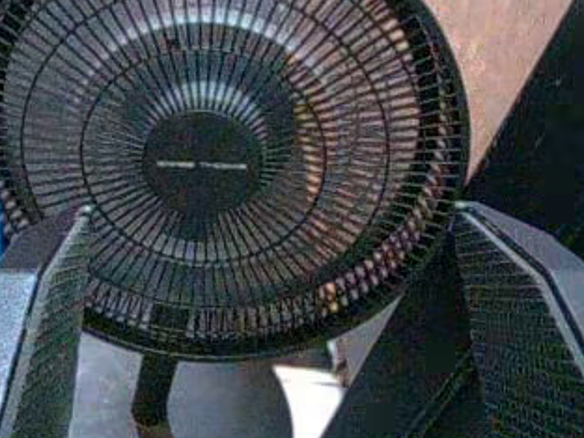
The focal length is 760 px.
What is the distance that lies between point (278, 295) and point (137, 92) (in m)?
0.192

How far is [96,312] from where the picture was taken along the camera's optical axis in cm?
57.0

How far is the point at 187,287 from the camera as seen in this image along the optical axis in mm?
568

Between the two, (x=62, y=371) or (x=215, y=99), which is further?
(x=215, y=99)

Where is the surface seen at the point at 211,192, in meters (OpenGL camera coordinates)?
(-0.055, 0.018, -0.519)

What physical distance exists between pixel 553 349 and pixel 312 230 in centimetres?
45.7

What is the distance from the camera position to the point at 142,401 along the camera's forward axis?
2.838 ft

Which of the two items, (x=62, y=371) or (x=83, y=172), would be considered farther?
(x=83, y=172)

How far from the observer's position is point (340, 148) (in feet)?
1.680

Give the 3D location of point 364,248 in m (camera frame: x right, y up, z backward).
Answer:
(0.050, -0.020, -0.556)

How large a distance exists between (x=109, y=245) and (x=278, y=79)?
0.571 ft

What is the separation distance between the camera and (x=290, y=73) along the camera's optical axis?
482 millimetres

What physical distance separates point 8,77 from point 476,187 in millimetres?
313

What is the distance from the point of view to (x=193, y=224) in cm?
53.5

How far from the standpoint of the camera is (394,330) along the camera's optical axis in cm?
63.1

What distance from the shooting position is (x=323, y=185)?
1.725 feet

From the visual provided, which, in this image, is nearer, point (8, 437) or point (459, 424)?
point (8, 437)

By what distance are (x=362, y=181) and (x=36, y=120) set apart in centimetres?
22.4

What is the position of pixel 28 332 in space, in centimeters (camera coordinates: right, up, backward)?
(-2.8, -1.2, -8.0)

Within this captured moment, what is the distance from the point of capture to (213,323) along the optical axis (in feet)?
1.926

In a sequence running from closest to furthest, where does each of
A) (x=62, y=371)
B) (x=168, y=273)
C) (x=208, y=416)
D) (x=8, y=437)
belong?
(x=8, y=437) → (x=62, y=371) → (x=168, y=273) → (x=208, y=416)

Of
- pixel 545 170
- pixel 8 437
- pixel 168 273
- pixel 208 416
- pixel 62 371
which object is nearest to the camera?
pixel 8 437

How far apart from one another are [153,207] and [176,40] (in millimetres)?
124
